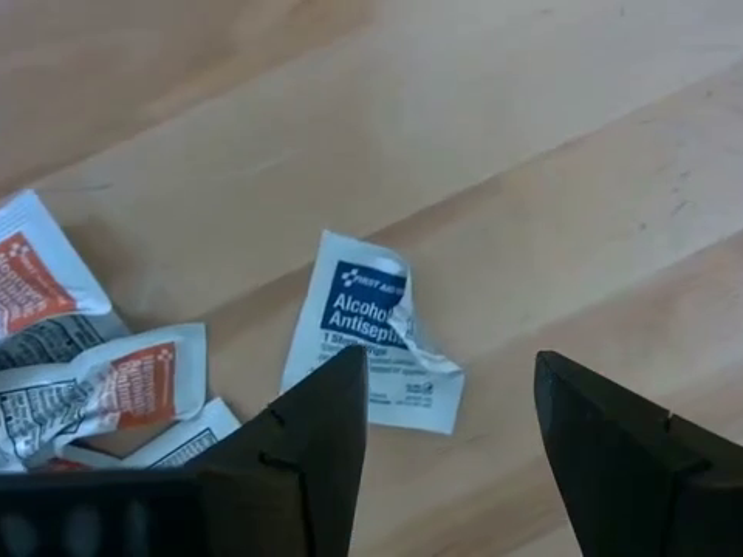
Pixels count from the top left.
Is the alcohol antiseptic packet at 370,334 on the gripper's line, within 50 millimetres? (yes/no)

yes

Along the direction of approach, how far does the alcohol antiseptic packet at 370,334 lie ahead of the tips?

23 millimetres or so.

